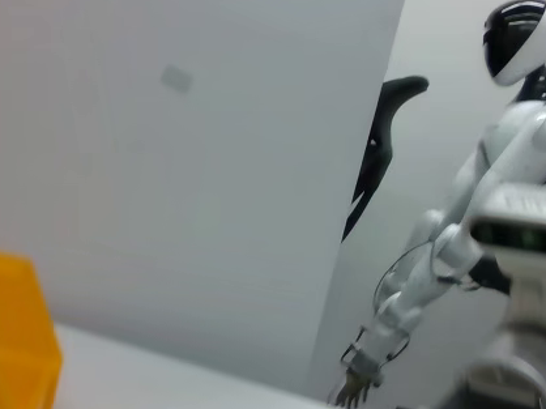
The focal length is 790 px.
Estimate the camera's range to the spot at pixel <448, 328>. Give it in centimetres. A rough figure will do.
261cm.
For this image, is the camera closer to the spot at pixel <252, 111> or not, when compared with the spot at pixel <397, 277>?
Yep.
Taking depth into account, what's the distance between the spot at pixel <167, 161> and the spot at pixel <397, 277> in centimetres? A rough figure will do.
131cm.
